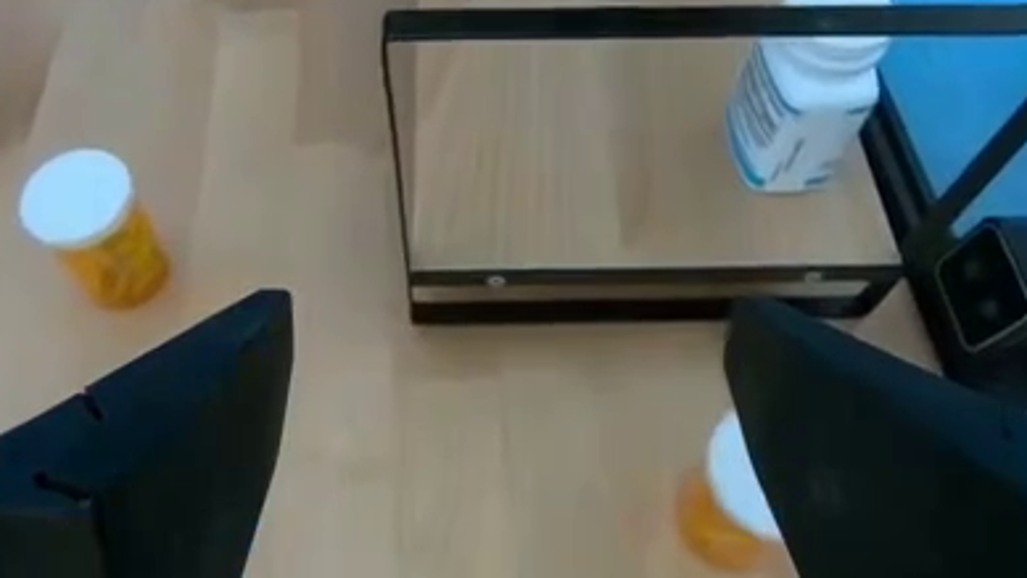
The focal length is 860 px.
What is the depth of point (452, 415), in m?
0.357
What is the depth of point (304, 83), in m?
0.464
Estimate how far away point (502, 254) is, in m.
0.350
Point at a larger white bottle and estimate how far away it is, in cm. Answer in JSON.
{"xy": [806, 91], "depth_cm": 31.4}
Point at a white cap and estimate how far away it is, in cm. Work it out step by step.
Location: (77, 191)
Edge pixels: (22, 199), (130, 199)
Size in pixels = 130 - 22 = 108 px
Physical size ~ 4.5 cm
Distance = focal length * physical size / size in pixels = 860 * 4.5 / 108 = 35.8 cm
